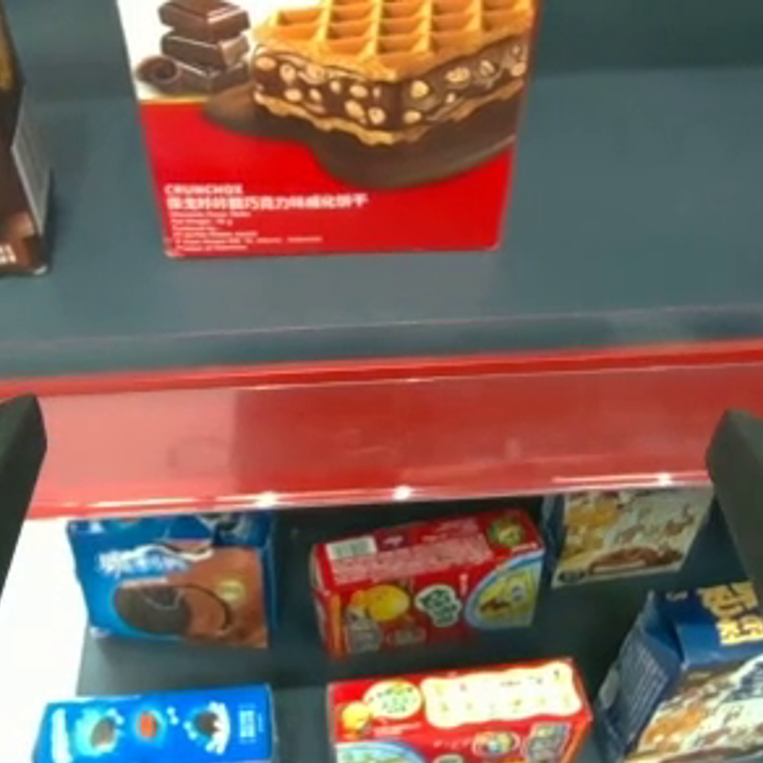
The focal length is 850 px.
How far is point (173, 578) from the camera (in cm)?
52.5
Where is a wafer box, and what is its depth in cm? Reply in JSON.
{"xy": [327, 105], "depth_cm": 19.5}
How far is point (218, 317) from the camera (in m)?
0.21
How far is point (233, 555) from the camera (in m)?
0.51
